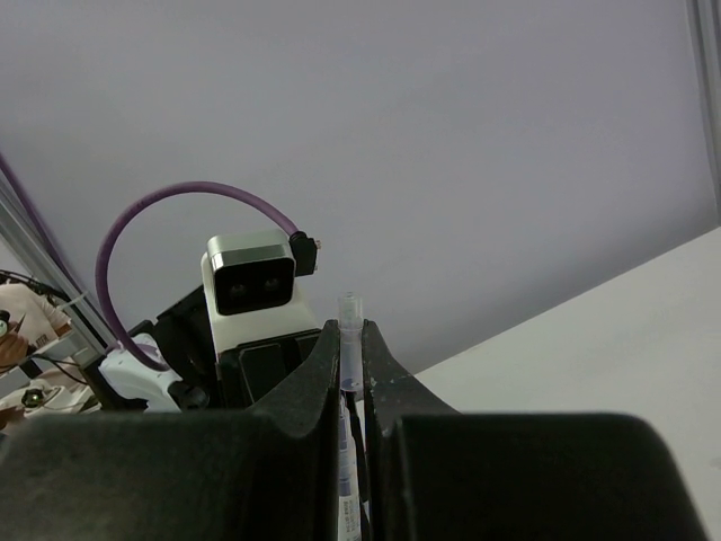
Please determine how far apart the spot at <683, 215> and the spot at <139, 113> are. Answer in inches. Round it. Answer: About 34 inches
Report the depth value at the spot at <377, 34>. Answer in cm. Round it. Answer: About 59 centimetres
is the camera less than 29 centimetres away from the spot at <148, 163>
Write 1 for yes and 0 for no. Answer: 0
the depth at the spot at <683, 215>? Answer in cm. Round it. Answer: About 74 centimetres
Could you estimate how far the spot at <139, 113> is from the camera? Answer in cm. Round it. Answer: About 59 centimetres
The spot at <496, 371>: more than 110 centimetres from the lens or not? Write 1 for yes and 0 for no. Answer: 0
